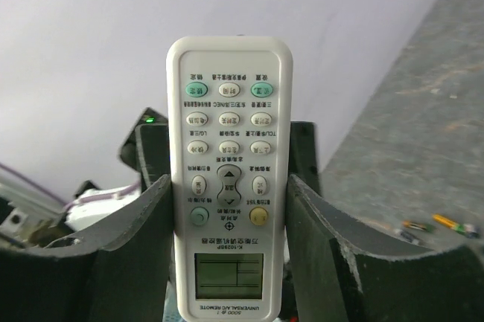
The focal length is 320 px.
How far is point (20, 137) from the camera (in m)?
0.775
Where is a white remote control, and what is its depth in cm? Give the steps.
Pixel: (230, 72)
Edges: (172, 179), (287, 179)
Size in pixels = 287 - 172 = 115 px
Physical size: about 4.8 cm
Depth = focal length * physical size / size in pixels = 320 * 4.8 / 115 = 13.4 cm
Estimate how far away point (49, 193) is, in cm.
81.9
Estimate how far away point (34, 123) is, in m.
0.766
